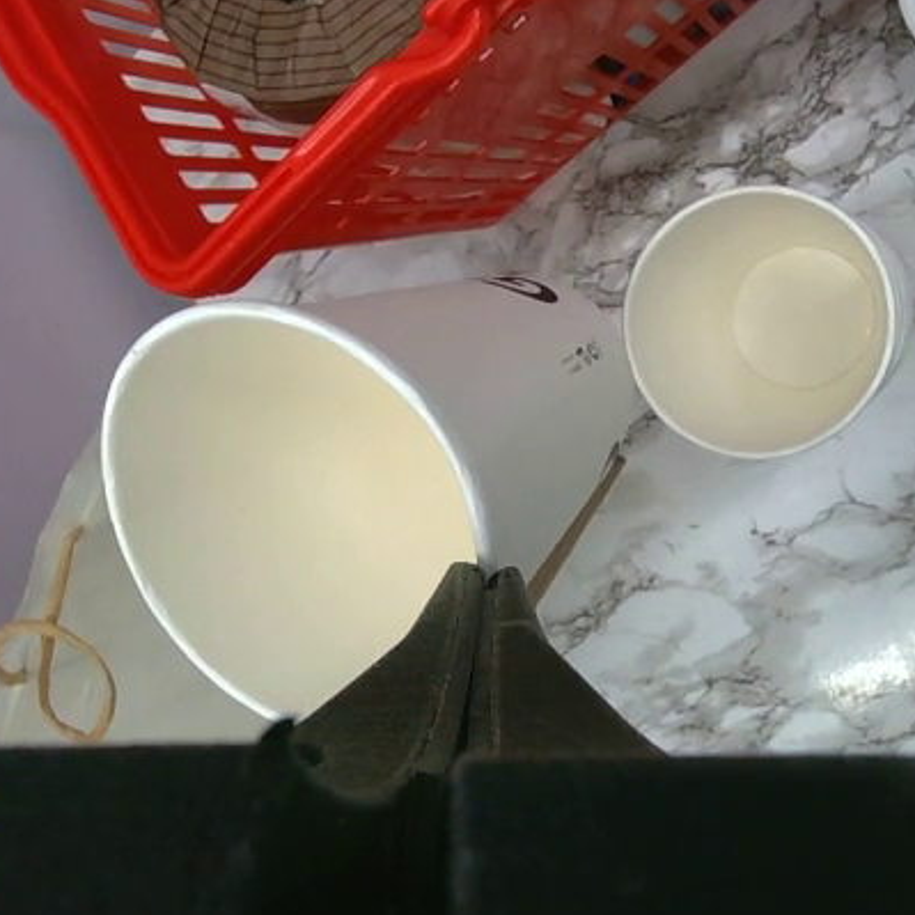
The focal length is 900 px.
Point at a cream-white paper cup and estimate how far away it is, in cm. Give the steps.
Location: (306, 462)
Edge pixels: (135, 579), (583, 301)
Apparent size = √((583 − 135)² + (579 − 301)²) = 527 px
True size ≈ 11.7 cm
Distance from the camera = focal length × true size / apparent size = 900 × 11.7 / 527 = 20.0 cm
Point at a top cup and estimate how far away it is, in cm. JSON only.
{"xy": [764, 303], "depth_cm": 37.1}
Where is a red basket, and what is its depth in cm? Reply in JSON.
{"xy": [542, 49], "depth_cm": 32.8}
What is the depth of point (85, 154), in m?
0.320
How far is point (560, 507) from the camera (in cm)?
18.6
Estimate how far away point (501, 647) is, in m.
0.100
